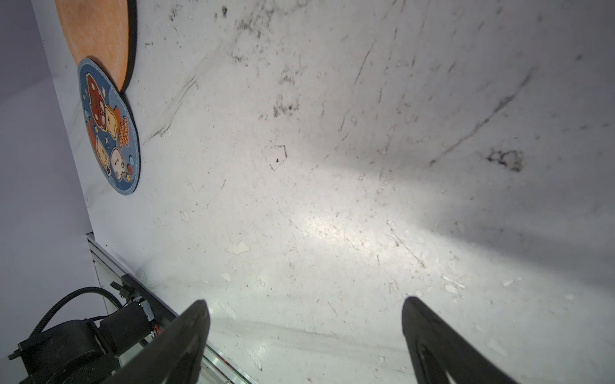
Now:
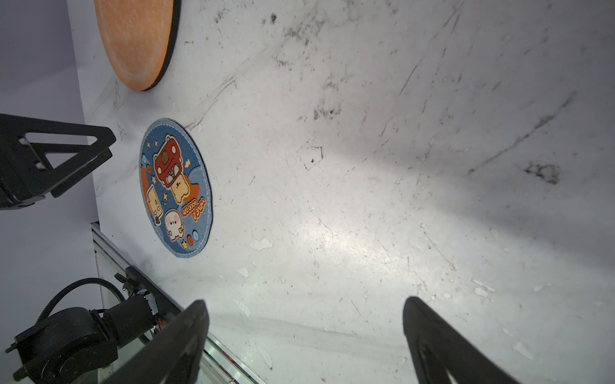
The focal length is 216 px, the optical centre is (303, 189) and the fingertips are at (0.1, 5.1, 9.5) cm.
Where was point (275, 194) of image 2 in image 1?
[246, 197]
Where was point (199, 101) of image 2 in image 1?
[166, 105]
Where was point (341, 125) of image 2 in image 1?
[301, 121]
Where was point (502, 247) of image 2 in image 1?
[469, 242]
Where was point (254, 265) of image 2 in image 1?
[235, 269]
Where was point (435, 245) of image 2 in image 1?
[402, 242]
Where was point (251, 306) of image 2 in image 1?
[237, 310]
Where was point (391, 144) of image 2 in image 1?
[351, 138]
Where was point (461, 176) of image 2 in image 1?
[422, 168]
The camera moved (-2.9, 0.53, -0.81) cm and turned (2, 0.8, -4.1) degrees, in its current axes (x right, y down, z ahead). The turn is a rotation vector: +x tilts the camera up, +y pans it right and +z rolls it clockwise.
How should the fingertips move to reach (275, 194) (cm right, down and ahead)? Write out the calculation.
Match in image 1: (246, 197)
Lens distortion: small
Without the rotation = (246, 197) rotated by (-2, -0.8, 4.1) degrees = (242, 200)
Shift in x = 242 - 275 = -33 px
Pixels from centre = 242 - 303 = -61 px
Depth = (focal length * move right - pixels from centre * move ahead) / shift = (216 * (-2.9) - (-61) * (-0.81)) / (-33) = (-626.4 - 49.41) / (-33) = -675.81 / (-33) = 20.5 cm
Right of the camera = (x - centre x) * depth / focal length = (275 - 303) * 20.5 / 216 = -2.7 cm
Down from the camera = (y - centre y) * depth / focal length = (194 - 189) * 20.5 / 216 = 0.5 cm
Offset = (right, down, depth) - fingertips = (-2.7, 0.5, 20.5) - (0.1, 5.1, 9.5) = (-2.8, -4.6, 11.0) cm
Between the fingers? no
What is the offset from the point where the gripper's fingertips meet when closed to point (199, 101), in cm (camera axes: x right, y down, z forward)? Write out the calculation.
Match in image 1: (166, 105)
Lens distortion: small
Without the rotation = (166, 105) rotated by (-2, -0.8, 4.1) degrees = (170, 103)
Shift in x = 170 - 199 = -29 px
Pixels from centre = 170 - 303 = -133 px
Depth = (focal length * move right - pixels from centre * move ahead) / shift = (216 * (-2.9) - (-133) * (-0.81)) / (-29) = (-626.4 - 107.73) / (-29) = -734.13 / (-29) = 25.3 cm
Right of the camera ≈ -12.2 cm
Down from the camera ≈ -9.6 cm
Offset = (right, down, depth) - fingertips = (-12.2, -9.6, 25.3) - (0.1, 5.1, 9.5) = (-12.3, -14.7, 15.8) cm
Between the fingers? no
